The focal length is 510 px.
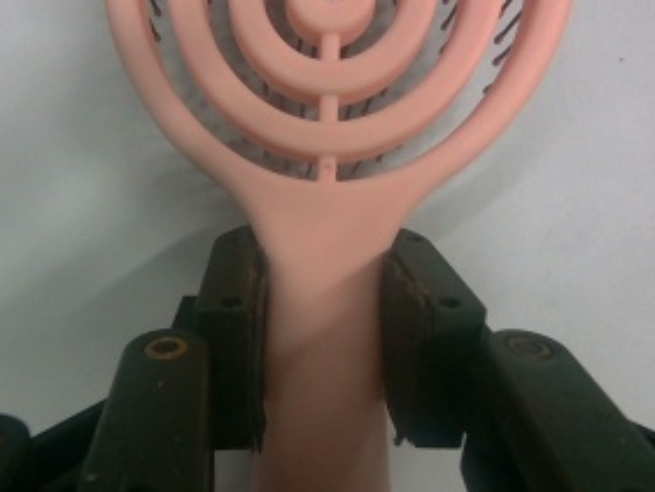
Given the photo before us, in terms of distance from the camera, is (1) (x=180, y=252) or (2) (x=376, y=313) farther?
(1) (x=180, y=252)

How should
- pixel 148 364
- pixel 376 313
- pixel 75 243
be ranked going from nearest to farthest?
pixel 148 364 → pixel 376 313 → pixel 75 243

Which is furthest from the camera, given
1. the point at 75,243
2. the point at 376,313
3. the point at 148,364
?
the point at 75,243

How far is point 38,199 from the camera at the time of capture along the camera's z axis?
105 millimetres

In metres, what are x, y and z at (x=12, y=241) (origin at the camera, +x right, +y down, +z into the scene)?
(-0.069, -0.001, 0.104)

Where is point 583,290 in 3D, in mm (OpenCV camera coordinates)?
(55, 10, 115)

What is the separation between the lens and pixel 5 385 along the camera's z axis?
0.334ft

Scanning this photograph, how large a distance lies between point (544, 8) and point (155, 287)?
86 millimetres

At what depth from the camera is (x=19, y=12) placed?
0.107 m

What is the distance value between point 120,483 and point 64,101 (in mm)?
92

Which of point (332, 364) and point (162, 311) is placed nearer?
point (332, 364)

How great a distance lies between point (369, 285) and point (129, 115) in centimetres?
6.7

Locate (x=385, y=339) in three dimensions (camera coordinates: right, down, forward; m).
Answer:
(0.009, 0.015, 0.080)

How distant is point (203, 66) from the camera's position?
73 mm

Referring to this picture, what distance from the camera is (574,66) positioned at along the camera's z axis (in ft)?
0.389

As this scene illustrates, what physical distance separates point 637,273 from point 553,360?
0.064 meters

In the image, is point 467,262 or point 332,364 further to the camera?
point 467,262

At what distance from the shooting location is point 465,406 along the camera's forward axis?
72mm

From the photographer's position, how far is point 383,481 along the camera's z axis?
0.083 m

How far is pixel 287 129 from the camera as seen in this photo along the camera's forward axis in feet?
0.248

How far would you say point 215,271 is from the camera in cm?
7.4
